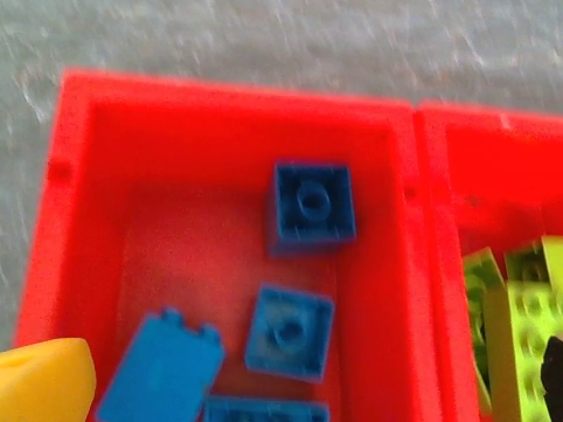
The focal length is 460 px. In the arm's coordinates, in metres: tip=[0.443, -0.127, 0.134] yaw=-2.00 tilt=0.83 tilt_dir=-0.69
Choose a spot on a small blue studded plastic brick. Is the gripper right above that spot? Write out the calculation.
Small blue studded plastic brick: at (292, 320)
Where the gripper would land: (251, 359)
Offset right in the picture ≈ 0.016 m
Offset up in the picture ≈ 0.015 m
Picture right, in the arm's axes = (cos(yaw), sin(yaw)) = (cos(-2.00), sin(-2.00)) = (-0.416, -0.909)
Picture up, in the arm's axes = (-sin(yaw), cos(yaw)) = (0.909, -0.416)
Move = offset right * picture right + offset up * picture up = 0.016 * (-0.416, -0.909) + 0.015 * (0.909, -0.416) = (0.007, -0.021) m
Target = tip + move = (0.443, -0.127) + (0.007, -0.021) = (0.450, -0.148) m
Length of the move = sqrt(0.007^2 + (-0.021)^2) = 0.022 m
Lined up (within 0.02 m)? 0.022 >= 0.02, so no
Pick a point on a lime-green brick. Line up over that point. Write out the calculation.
Lime-green brick: at (526, 312)
Where the gripper would land: (251, 359)
Offset right in the picture ≈ 0.106 m
Offset up in the picture ≈ 0.016 m
Picture right, in the arm's axes = (cos(yaw), sin(yaw)) = (cos(-2.00), sin(-2.00)) = (-0.416, -0.909)
Picture up, in the arm's axes = (-sin(yaw), cos(yaw)) = (0.909, -0.416)
Move = offset right * picture right + offset up * picture up = 0.106 * (-0.416, -0.909) + 0.016 * (0.909, -0.416) = (-0.030, -0.103) m
Target = tip + move = (0.443, -0.127) + (-0.030, -0.103) = (0.413, -0.230) m
Length of the move = sqrt((-0.030)^2 + (-0.103)^2) = 0.107 m
Lined up before the move (within 0.02 m)? 0.107 >= 0.02, so no
